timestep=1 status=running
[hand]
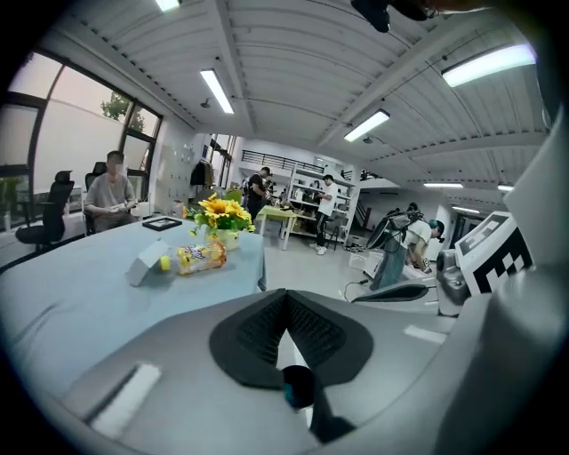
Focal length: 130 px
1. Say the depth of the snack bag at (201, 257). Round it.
0.3 meters
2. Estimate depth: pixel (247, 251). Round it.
0.5 meters
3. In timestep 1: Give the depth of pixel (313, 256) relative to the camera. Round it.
2.6 meters
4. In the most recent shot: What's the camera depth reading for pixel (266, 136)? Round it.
3.5 meters
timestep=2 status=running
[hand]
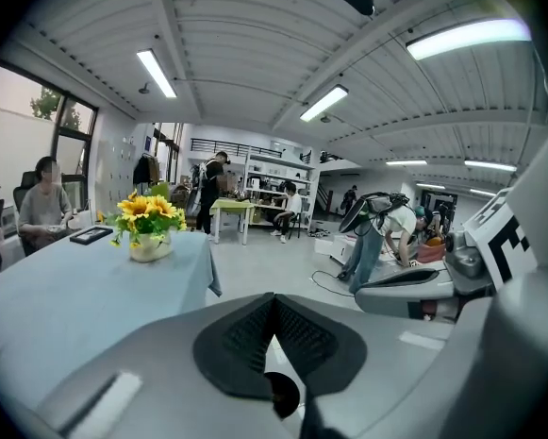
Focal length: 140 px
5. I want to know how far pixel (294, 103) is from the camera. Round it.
2.2 meters
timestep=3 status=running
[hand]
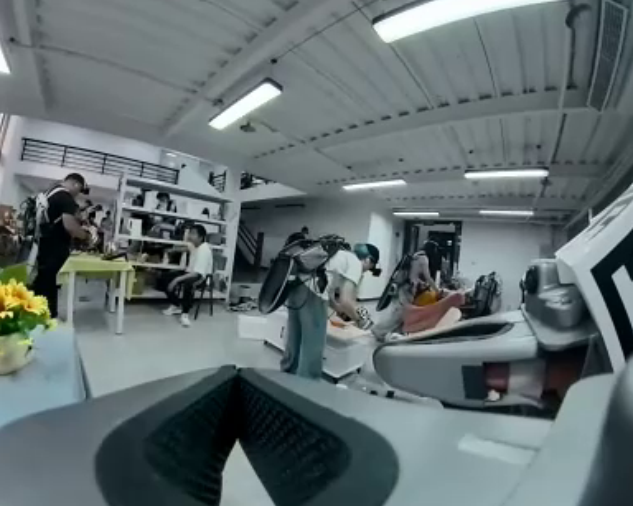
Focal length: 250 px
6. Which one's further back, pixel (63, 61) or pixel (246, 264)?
pixel (246, 264)
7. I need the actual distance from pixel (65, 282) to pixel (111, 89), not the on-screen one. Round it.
2.5 meters
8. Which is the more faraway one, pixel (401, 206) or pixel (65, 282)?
pixel (401, 206)
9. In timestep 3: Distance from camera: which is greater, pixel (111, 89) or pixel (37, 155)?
pixel (37, 155)
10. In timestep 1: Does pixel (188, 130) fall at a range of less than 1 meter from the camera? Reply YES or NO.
NO
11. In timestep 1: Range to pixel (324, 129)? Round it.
2.8 meters
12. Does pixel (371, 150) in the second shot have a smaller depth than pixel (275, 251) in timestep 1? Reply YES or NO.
NO
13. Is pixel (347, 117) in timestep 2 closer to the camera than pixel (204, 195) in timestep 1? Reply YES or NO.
YES
